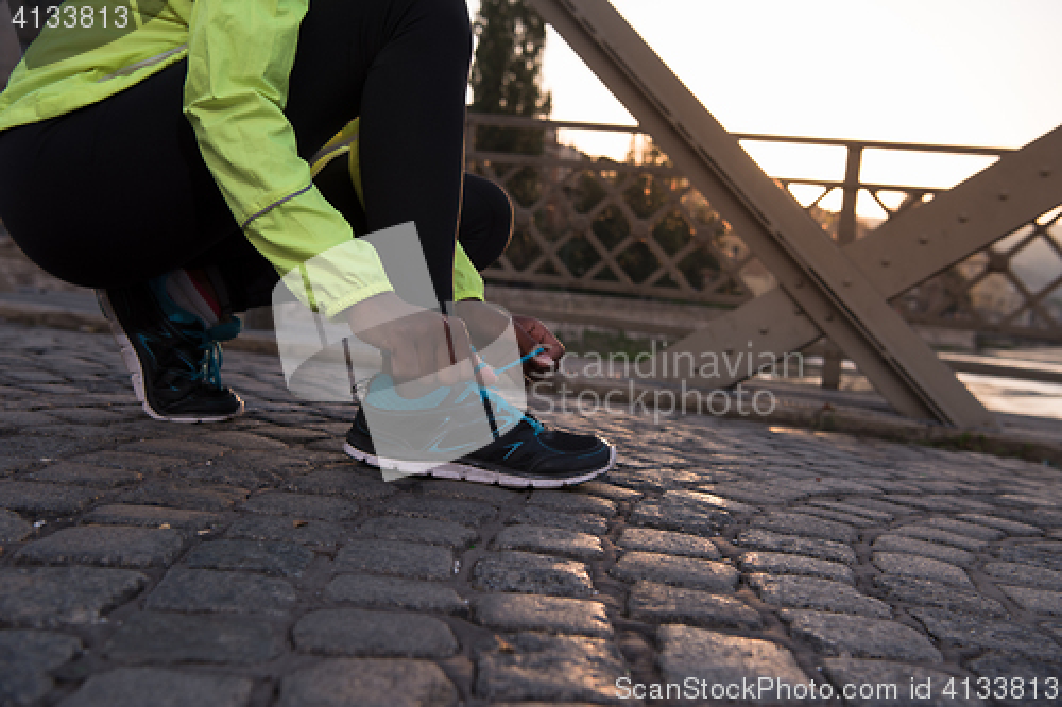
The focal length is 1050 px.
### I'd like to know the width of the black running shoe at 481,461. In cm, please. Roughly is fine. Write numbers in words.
nine centimetres

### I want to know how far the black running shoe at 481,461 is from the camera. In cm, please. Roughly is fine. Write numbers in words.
one hundred three centimetres

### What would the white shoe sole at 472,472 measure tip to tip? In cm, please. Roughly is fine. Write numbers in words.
twenty-seven centimetres

